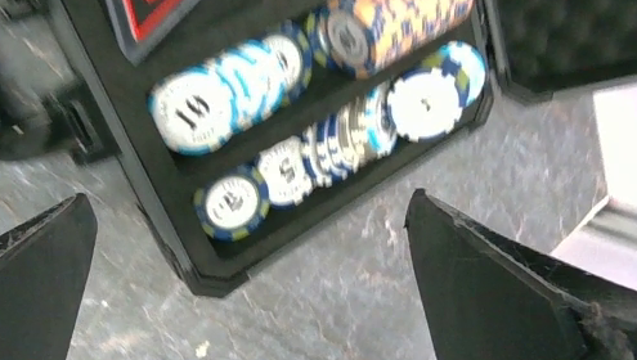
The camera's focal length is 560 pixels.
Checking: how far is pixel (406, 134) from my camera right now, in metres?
about 0.312m
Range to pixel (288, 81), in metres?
about 0.273m
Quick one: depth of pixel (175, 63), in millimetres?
about 228mm
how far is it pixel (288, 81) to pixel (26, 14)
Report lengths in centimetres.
about 12.3cm
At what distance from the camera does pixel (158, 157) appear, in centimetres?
about 23.3cm
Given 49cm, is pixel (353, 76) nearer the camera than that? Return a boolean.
true
